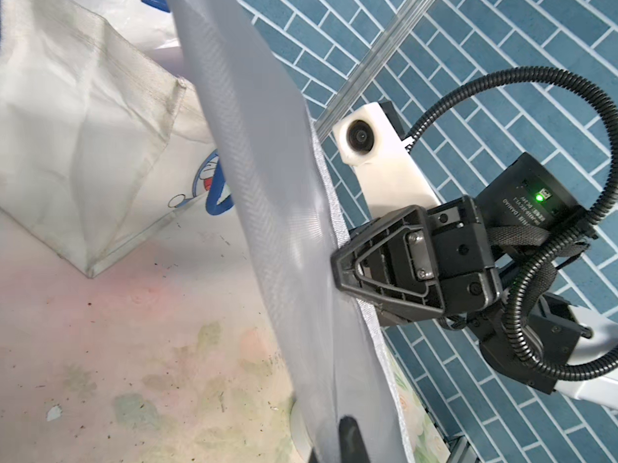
the canvas bag at (79, 131) vs pixel (612, 227) closest - the canvas bag at (79, 131)
pixel (264, 289) z distance from camera - 3.1 inches
pixel (2, 420) distance from viewpoint - 11.3 inches
camera depth of pixel (571, 437) - 21.3 inches
pixel (207, 285) distance from viewpoint - 19.3 inches
pixel (588, 152) distance from lens - 20.3 inches
depth reading for pixel (491, 347) - 9.6 inches
spatial distance the canvas bag at (79, 131) to pixel (491, 347) - 16.2 inches
